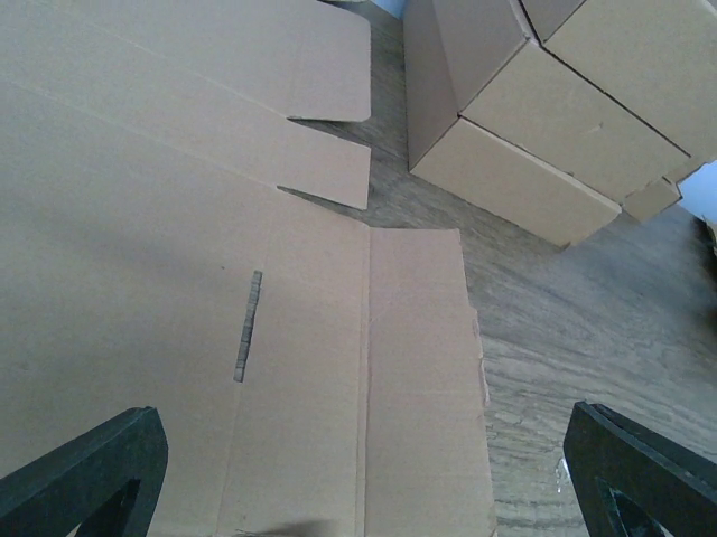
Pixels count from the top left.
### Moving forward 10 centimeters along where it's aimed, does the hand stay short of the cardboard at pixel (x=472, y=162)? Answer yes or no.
yes

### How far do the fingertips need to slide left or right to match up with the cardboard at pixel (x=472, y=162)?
right: 8.2 centimeters

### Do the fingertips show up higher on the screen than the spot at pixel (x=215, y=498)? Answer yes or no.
yes

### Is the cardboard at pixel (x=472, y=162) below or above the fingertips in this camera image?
above

